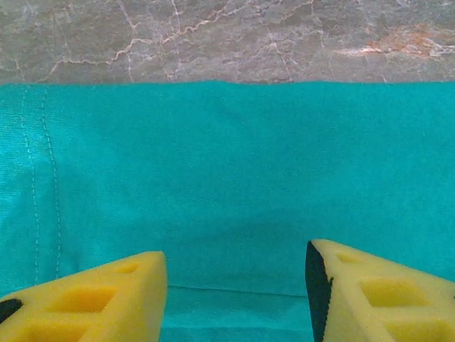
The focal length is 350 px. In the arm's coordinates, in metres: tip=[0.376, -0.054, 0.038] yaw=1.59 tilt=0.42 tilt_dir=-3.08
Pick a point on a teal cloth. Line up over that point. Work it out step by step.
Teal cloth: at (218, 175)
Spot straight below the gripper: (237, 233)
Gap right in the picture ≈ -0.006 m
Gap up in the picture ≈ 0.020 m
Picture right, in the arm's axes = (cos(yaw), sin(yaw)) = (cos(1.59), sin(1.59)) = (-0.019, 1.000)
Picture up, in the arm's axes = (-sin(yaw), cos(yaw)) = (-1.000, -0.019)
Move = gap right × picture right + gap up × picture up = -0.006 × (-0.019, 1.000) + 0.020 × (-1.000, -0.019) = (-0.020, -0.006) m
New position = tip + move = (0.376, -0.054) + (-0.020, -0.006) = (0.356, -0.060) m
Distance to move = √((-0.020)² + (-0.006)²) = 0.021 m
Lined up before moving (within 0.02 m)? 0.021 ≥ 0.02, so no
